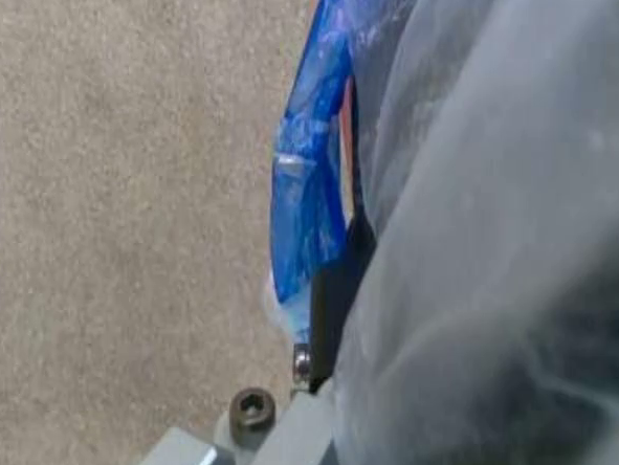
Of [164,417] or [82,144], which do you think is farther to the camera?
[164,417]

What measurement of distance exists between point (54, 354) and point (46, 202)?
7.5 centimetres

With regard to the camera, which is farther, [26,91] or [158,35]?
[158,35]

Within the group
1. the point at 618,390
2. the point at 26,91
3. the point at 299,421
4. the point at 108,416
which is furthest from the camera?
the point at 108,416

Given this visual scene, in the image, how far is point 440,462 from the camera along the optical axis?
6.5 cm

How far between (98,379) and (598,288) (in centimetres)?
35.3

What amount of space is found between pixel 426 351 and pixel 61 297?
0.327 m

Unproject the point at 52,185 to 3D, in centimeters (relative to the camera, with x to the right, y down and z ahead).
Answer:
(-16.6, -2.2, 33.6)

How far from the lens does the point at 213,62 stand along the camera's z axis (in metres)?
0.370

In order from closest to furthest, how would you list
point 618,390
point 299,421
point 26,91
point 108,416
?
1. point 618,390
2. point 299,421
3. point 26,91
4. point 108,416

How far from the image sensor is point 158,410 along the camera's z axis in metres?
0.368

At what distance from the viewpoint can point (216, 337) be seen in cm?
38.0

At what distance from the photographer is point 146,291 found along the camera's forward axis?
1.182 feet

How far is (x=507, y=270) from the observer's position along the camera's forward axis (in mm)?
60

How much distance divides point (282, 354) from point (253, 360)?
23 mm

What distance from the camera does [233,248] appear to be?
38.2 cm

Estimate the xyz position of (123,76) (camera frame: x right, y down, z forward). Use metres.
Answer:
(-0.125, -0.078, 0.349)

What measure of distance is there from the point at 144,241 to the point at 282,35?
0.153m

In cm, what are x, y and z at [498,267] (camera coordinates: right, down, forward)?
(2.3, 0.3, 6.1)

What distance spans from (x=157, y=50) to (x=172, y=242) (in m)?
0.099

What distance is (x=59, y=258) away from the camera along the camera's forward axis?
33.9cm

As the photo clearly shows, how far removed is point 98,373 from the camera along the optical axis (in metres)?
0.351
